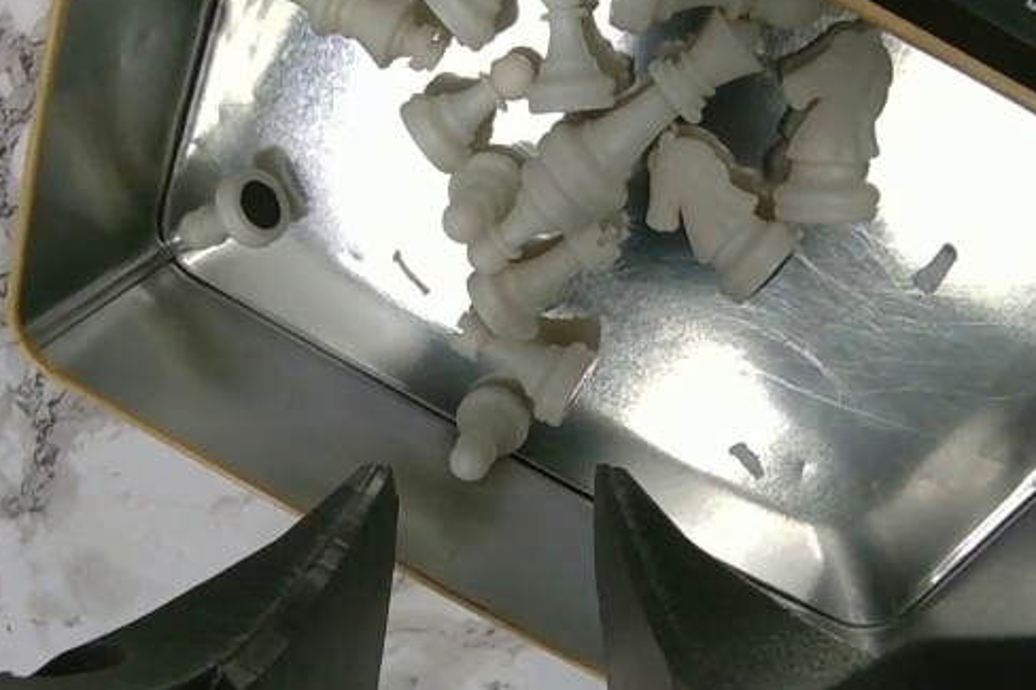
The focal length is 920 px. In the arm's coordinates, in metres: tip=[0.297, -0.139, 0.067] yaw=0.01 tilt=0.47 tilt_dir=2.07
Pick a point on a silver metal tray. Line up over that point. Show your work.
Silver metal tray: pixel (937, 453)
Spot straight below the gripper: (545, 377)
Error right in the picture ~ 0.079 m
Error up in the picture ~ -0.015 m
Picture right, in the arm's axes = (cos(yaw), sin(yaw)) = (cos(0.01), sin(0.01)) = (1.000, 0.010)
Picture up, in the arm's axes = (-sin(yaw), cos(yaw)) = (-0.010, 1.000)
Move = error right * picture right + error up * picture up = 0.079 * (1.000, 0.010) + (-0.015) * (-0.010, 1.000) = (0.079, -0.014) m
Target = tip + move = (0.297, -0.139) + (0.079, -0.014) = (0.376, -0.153) m
Distance to move = sqrt(0.079**2 + (-0.014)**2) = 0.080 m
Lined up before moving (within 0.02 m)? 0.080 >= 0.02, so no
